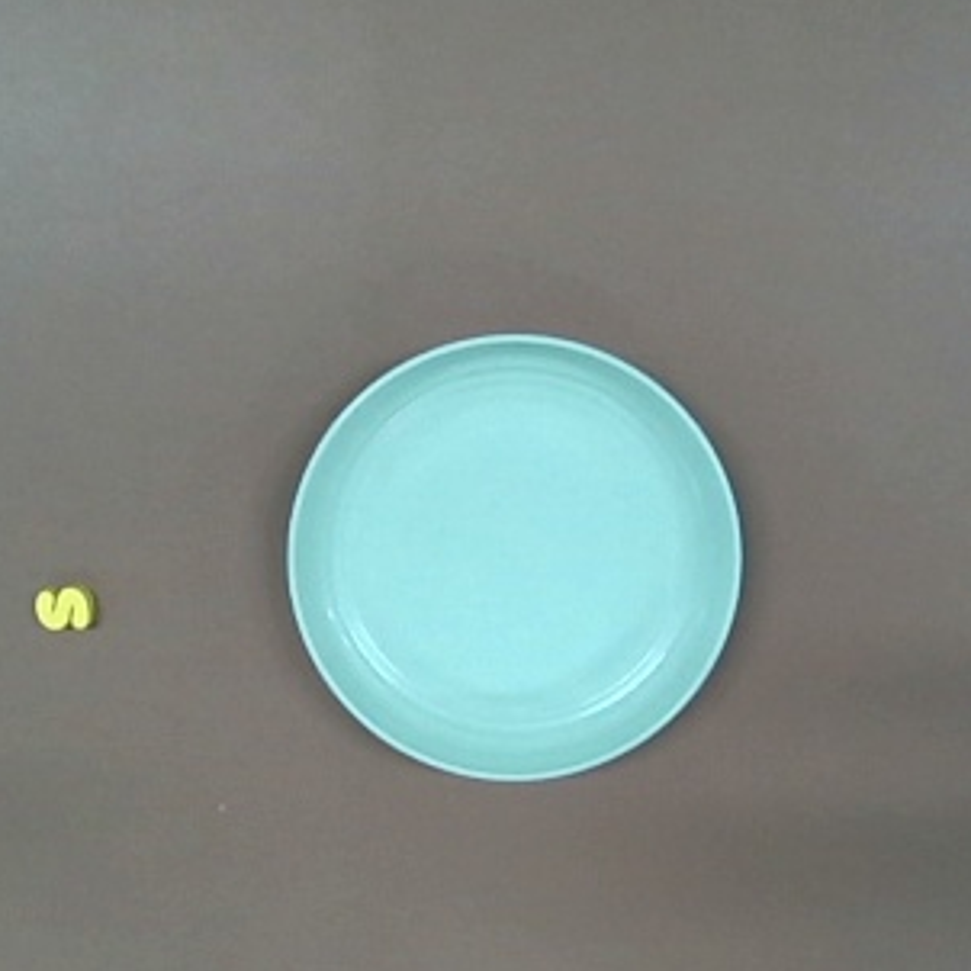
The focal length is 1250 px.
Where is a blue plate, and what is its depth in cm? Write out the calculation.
Location: (512, 532)
Edge pixels: (290, 557), (741, 557)
Size in the image = 741 - 290 = 451 px
Physical size ~ 19.7 cm
Depth = focal length * physical size / size in the image = 1250 * 19.7 / 451 = 54.6 cm
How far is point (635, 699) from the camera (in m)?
0.566
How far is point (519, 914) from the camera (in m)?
0.604
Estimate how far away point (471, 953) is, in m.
0.609
